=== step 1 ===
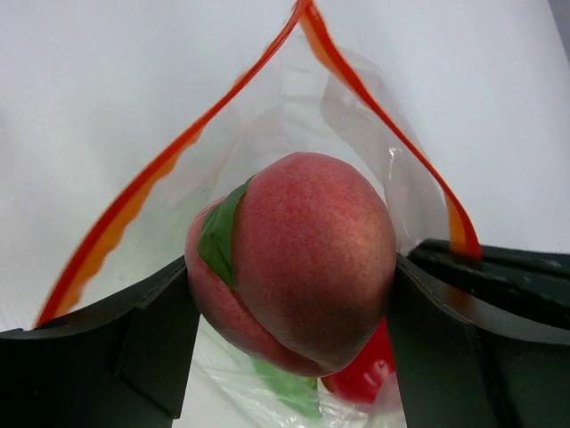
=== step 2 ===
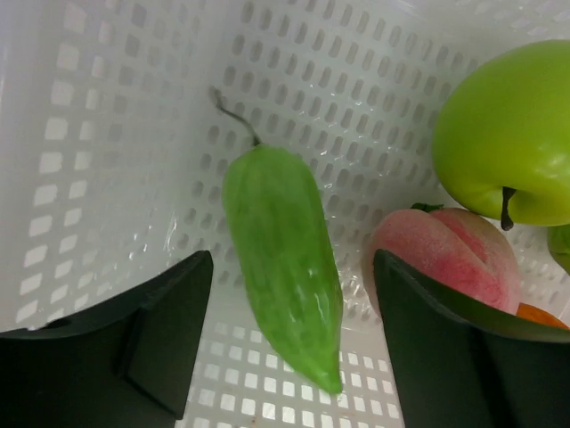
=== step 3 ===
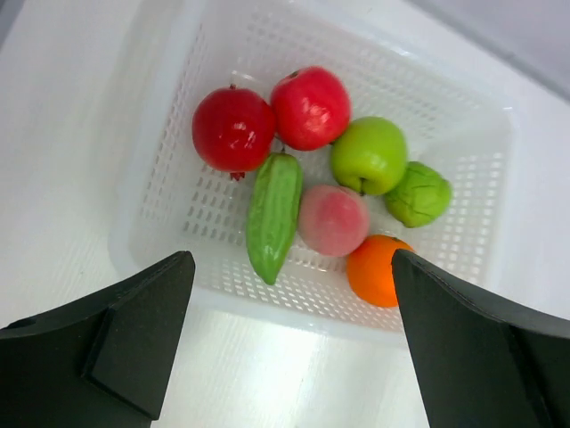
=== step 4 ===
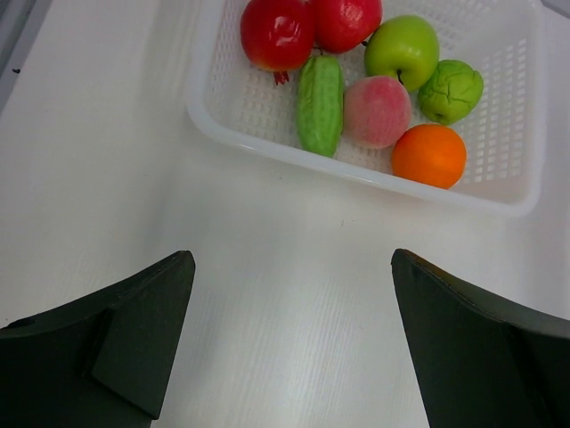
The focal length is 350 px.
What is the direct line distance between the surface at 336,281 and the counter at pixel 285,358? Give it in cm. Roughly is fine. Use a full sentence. The surface at 336,281 and the counter at pixel 285,358 are 9 cm apart.
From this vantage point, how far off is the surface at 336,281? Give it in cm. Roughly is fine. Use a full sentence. In this image, the depth of the surface at 336,281 is roughly 38 cm.
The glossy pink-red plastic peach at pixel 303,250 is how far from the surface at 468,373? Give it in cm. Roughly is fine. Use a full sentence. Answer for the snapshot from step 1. The 3D distance between the surface at 468,373 and the glossy pink-red plastic peach at pixel 303,250 comes to 5 cm.
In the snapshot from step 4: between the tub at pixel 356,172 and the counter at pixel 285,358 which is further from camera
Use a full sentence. Comparing how far the tub at pixel 356,172 and the counter at pixel 285,358 are from the camera, the farther is the counter.
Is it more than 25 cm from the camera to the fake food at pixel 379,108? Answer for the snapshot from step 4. yes
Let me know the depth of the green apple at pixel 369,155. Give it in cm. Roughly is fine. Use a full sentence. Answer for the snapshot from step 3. The green apple at pixel 369,155 sits 33 cm from the camera.
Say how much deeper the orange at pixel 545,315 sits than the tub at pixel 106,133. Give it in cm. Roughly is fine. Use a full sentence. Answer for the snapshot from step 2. The depth gap between the tub at pixel 106,133 and the farther orange at pixel 545,315 is 6 cm.
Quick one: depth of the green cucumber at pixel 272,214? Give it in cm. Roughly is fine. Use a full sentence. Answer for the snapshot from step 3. In camera coordinates, the green cucumber at pixel 272,214 has a depth of 32 cm.
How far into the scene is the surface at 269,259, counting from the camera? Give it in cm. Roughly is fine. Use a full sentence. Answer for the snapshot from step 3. From where the picture was taken, the surface at 269,259 is about 32 cm away.
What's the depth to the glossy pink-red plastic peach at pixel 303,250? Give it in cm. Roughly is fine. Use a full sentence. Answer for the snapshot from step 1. In camera coordinates, the glossy pink-red plastic peach at pixel 303,250 has a depth of 10 cm.
